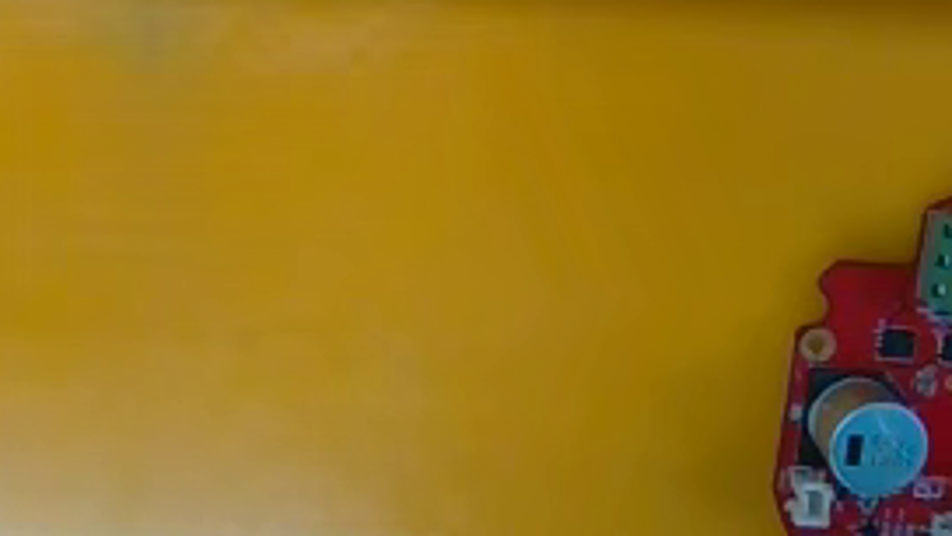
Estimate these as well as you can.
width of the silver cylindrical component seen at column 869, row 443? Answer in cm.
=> 2.0
